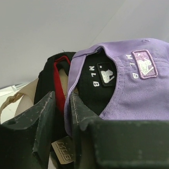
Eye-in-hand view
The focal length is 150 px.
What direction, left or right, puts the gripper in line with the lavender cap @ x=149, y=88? Hmm, right.
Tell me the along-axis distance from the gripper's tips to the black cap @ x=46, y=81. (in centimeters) The black cap @ x=46, y=81 is 1.4 cm ahead.
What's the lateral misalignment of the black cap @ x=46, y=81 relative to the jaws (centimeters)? 1.6 cm left, more or less.
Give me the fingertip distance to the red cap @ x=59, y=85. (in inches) approx 0.4 in
